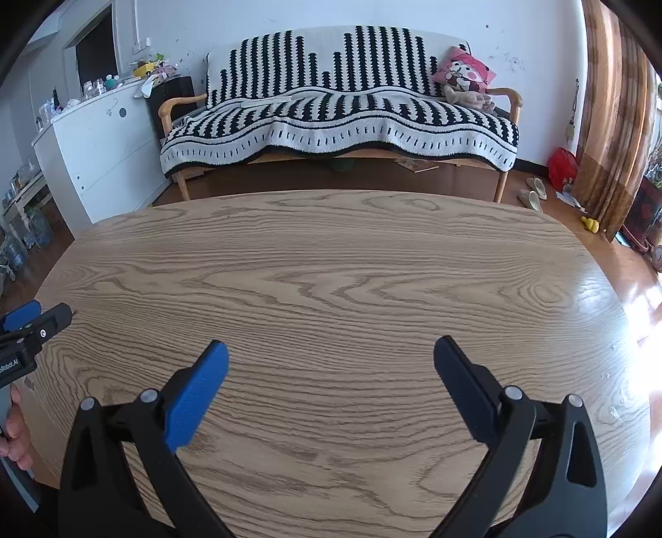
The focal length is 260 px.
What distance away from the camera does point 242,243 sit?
1.045 ft

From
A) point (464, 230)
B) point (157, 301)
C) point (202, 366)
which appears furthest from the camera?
point (464, 230)

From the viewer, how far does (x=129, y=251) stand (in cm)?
33.1

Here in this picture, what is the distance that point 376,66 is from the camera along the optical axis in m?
1.041

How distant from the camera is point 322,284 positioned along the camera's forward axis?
0.868 feet

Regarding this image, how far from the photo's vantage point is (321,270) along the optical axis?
278mm

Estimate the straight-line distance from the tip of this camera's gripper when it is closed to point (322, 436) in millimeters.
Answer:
93

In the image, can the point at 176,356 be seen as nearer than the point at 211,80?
Yes

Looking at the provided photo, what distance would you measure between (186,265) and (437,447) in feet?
1.126

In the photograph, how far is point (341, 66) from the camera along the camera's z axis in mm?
1058

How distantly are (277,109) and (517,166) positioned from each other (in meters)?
1.864

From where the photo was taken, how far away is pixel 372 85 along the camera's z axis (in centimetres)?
109.5

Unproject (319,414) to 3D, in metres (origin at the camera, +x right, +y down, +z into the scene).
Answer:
(-0.010, 0.109, 0.174)

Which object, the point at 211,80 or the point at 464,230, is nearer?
the point at 464,230

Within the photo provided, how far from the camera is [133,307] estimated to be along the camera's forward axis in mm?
253

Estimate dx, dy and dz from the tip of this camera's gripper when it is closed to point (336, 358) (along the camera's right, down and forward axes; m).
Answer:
(0.003, 0.036, 0.078)

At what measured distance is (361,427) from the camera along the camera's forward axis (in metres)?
0.165

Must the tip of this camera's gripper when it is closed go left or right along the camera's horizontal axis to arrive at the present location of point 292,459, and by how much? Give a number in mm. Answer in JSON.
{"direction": "left", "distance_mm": 30}

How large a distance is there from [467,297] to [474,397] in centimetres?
19.4

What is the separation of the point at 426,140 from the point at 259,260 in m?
0.860

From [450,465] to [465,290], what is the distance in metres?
0.177

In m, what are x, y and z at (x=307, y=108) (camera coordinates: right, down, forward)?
(-0.098, -0.646, 0.848)

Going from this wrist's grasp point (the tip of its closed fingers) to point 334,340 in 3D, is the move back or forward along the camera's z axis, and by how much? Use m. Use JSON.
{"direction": "forward", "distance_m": 0.090}

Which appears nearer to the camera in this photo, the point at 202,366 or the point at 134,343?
the point at 202,366

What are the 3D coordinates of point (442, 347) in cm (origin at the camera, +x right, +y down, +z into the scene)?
(4.8, 3.3, 10.0)

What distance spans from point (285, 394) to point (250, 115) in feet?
3.459

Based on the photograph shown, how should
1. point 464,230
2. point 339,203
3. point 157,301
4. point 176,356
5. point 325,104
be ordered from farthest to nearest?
point 325,104, point 339,203, point 464,230, point 157,301, point 176,356
